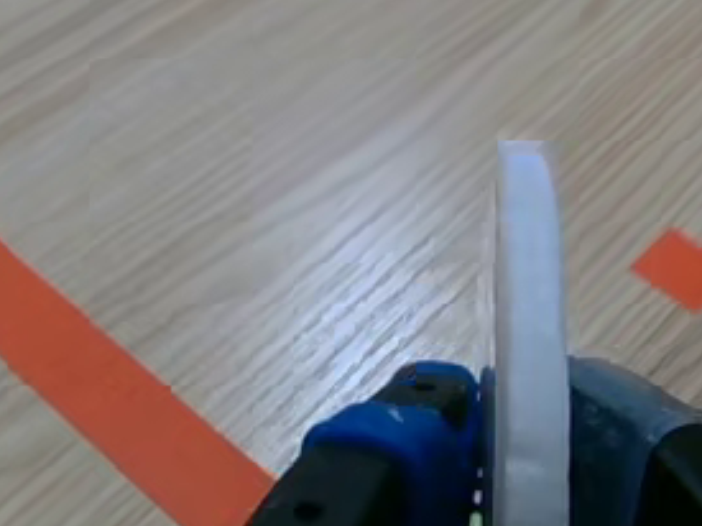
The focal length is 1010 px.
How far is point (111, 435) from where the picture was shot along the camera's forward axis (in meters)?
0.214

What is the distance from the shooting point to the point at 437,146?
26.5 cm

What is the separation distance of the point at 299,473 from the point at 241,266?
12.5 cm

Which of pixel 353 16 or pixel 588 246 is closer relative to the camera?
pixel 588 246

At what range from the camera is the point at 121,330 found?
0.231 m

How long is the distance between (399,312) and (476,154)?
0.179 ft

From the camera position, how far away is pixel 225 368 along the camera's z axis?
0.224m

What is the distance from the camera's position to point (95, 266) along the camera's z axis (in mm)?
244

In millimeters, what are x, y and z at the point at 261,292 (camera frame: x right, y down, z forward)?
(-20, 7, 237)

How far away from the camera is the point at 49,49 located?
0.962 ft

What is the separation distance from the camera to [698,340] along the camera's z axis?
0.733 ft

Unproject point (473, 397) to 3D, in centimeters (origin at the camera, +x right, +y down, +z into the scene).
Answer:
(1.8, 2.0, 14.8)

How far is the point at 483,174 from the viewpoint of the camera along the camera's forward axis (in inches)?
10.15

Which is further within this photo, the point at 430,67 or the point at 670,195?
the point at 430,67

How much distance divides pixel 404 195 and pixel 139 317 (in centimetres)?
7.2

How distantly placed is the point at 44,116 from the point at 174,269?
0.065 meters

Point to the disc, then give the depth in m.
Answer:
(529,397), 0.116 m

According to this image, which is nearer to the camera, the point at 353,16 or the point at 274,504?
the point at 274,504
